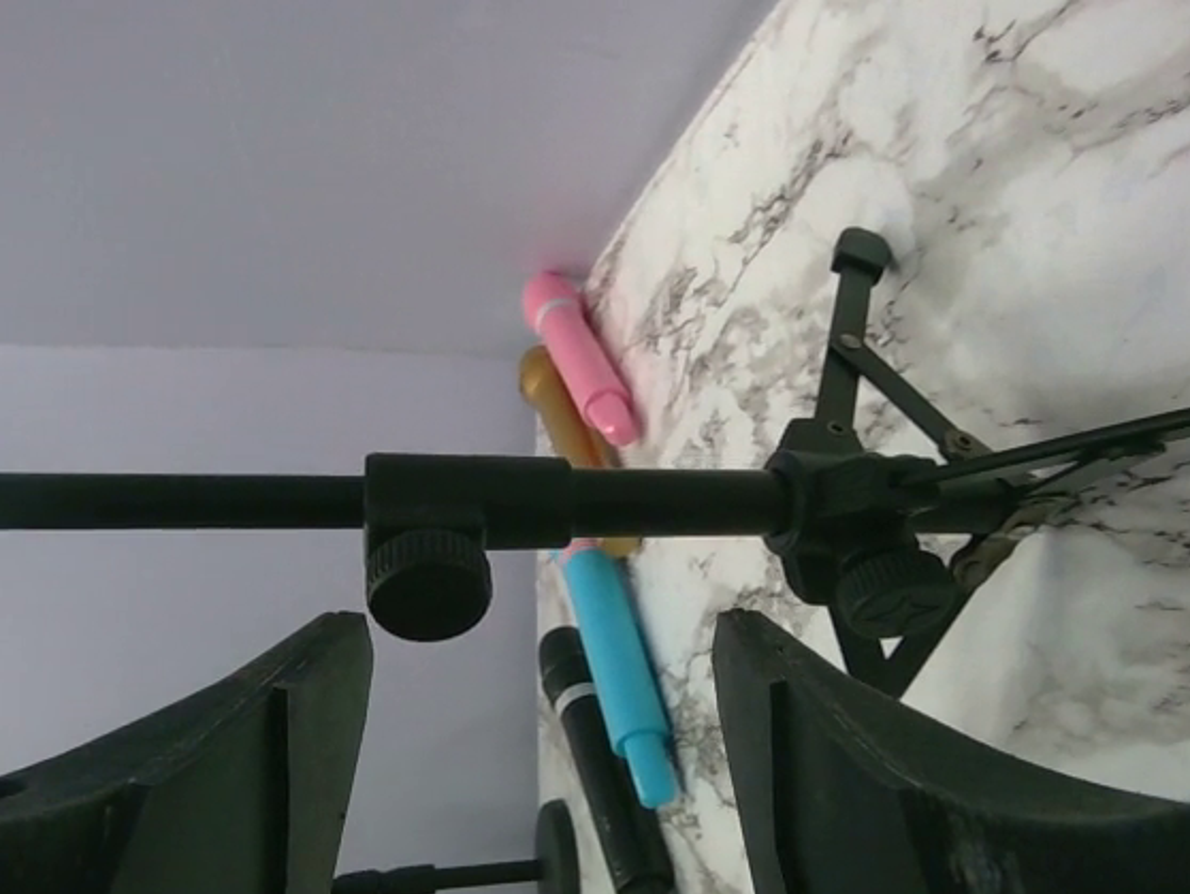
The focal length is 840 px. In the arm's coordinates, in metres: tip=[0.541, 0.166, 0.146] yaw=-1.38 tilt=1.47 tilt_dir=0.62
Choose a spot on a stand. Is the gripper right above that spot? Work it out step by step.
Stand: at (839, 511)
Spot straight below the gripper: (542, 627)
Error right in the image ≈ 0.003 m
Error up in the image ≈ 0.024 m
Image right, in the arm's axes = (cos(yaw), sin(yaw)) = (cos(-1.38), sin(-1.38)) = (0.190, -0.982)
Image up, in the arm's axes = (-sin(yaw), cos(yaw)) = (0.982, 0.190)
Move = error right × image right + error up × image up = 0.003 × (0.190, -0.982) + 0.024 × (0.982, 0.190) = (0.024, 0.002) m
Target = tip + move = (0.541, 0.166) + (0.024, 0.002) = (0.565, 0.168) m
Length of the move = √(0.024² + 0.002²) = 0.024 m
Lined up (within 0.02 m)? 0.024 ≥ 0.02, so no
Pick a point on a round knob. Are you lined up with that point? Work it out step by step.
Round knob: at (427, 575)
Spot straight below the gripper: (542, 627)
Error right in the image ≈ 0.008 m (measured parallel to the ground, though from here the point appears left of the landing spot)
Error up in the image ≈ 0.008 m
Image right, in the arm's axes = (cos(yaw), sin(yaw)) = (cos(-1.38), sin(-1.38)) = (0.190, -0.982)
Image up, in the arm's axes = (-sin(yaw), cos(yaw)) = (0.982, 0.190)
Move = error right × image right + error up × image up = 0.008 × (0.190, -0.982) + 0.008 × (0.982, 0.190) = (0.009, -0.006) m
Target = tip + move = (0.541, 0.166) + (0.009, -0.006) = (0.550, 0.160) m
Length of the move = √(0.009² + (-0.006)²) = 0.011 m
Lined up (within 0.02 m)? 0.011 < 0.02, so yes
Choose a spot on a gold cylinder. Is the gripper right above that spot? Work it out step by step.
Gold cylinder: at (574, 438)
Spot straight below the gripper: (542, 627)
Error right in the image ≈ -0.373 m (measured parallel to the ground, though from here the point appears right of the landing spot)
Error up in the image ≈ 0.176 m
Image right, in the arm's axes = (cos(yaw), sin(yaw)) = (cos(-1.38), sin(-1.38)) = (0.190, -0.982)
Image up, in the arm's axes = (-sin(yaw), cos(yaw)) = (0.982, 0.190)
Move = error right × image right + error up × image up = -0.373 × (0.190, -0.982) + 0.176 × (0.982, 0.190) = (0.102, 0.400) m
Target = tip + move = (0.541, 0.166) + (0.102, 0.400) = (0.643, 0.566) m
Length of the move = √(0.102² + 0.400²) = 0.413 m
Lined up (within 0.02 m)? 0.413 ≥ 0.02, so no
